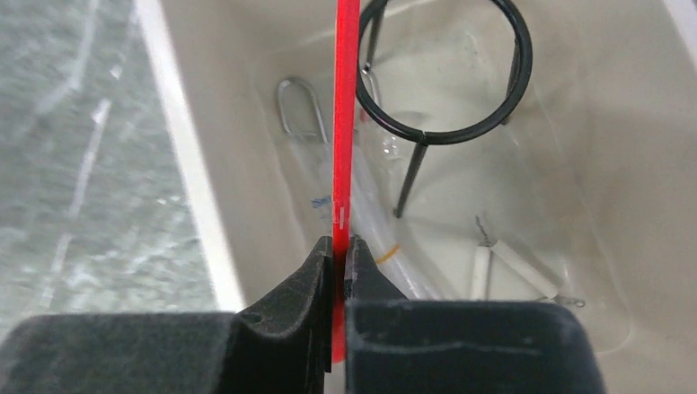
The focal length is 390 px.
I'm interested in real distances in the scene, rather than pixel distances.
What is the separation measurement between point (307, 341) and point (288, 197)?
20.4 centimetres

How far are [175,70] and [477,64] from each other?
0.223 m

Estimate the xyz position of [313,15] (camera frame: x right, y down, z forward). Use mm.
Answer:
(-23, -116, 249)

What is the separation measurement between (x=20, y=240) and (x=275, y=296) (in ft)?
1.092

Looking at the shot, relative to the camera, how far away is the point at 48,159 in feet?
1.057

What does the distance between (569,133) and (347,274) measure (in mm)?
201

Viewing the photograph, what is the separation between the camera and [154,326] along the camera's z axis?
0.034 meters

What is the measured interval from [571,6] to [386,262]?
18.0 centimetres

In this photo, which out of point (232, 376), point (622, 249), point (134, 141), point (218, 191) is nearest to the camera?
point (232, 376)

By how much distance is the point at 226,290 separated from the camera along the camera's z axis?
0.150 meters

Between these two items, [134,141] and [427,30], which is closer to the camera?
[427,30]

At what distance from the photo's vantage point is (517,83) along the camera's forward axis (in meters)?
0.168

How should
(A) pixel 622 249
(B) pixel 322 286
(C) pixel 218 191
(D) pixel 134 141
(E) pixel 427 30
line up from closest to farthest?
1. (B) pixel 322 286
2. (C) pixel 218 191
3. (A) pixel 622 249
4. (E) pixel 427 30
5. (D) pixel 134 141

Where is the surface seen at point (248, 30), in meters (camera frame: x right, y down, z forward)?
(-0.060, -0.100, 0.237)

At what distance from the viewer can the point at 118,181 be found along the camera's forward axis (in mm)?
315

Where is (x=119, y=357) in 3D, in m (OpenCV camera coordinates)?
(-0.019, 0.013, 0.032)

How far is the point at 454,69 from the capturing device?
0.299 meters

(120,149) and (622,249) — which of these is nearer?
(622,249)

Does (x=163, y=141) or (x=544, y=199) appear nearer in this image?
(x=544, y=199)

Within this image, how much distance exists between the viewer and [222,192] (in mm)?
163

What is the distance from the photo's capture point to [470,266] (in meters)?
0.279

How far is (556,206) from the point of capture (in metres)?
0.272

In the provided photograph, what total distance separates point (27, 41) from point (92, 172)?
0.133 metres
